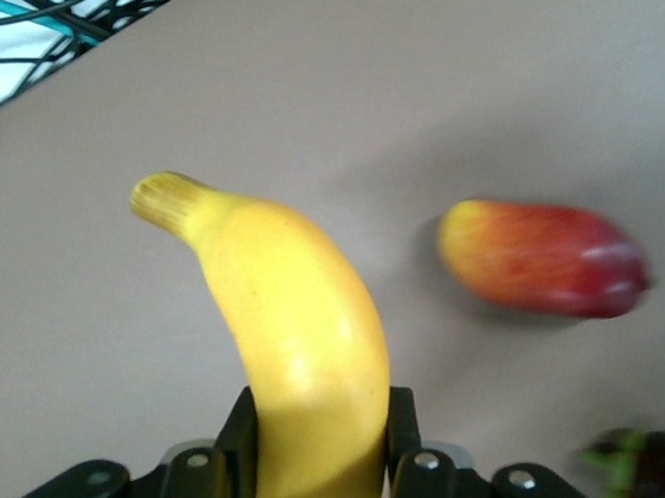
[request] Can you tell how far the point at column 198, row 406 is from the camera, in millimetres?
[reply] That's 387 millimetres.
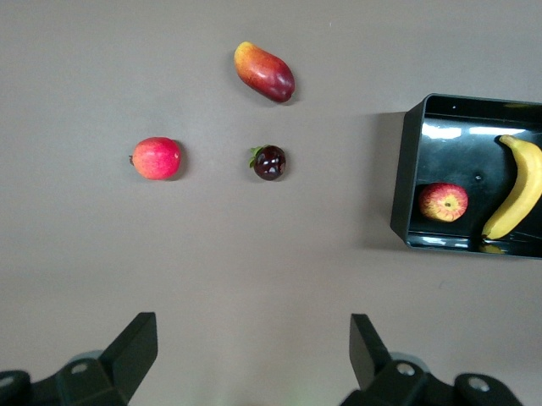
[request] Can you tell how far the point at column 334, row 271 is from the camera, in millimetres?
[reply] That's 636 millimetres.
